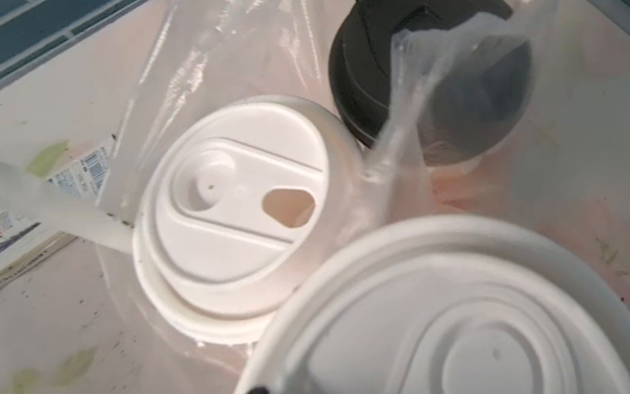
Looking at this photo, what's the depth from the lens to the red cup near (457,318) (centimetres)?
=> Approximately 9.7 cm.
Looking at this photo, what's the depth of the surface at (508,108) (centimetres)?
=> Approximately 19.0 cm.
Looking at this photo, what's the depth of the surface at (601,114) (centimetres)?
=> Approximately 35.5 cm.
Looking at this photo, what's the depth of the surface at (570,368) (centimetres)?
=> Approximately 8.9 cm.
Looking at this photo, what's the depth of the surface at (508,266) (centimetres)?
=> Approximately 9.7 cm.
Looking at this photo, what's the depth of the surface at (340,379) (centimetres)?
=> Approximately 10.1 cm.
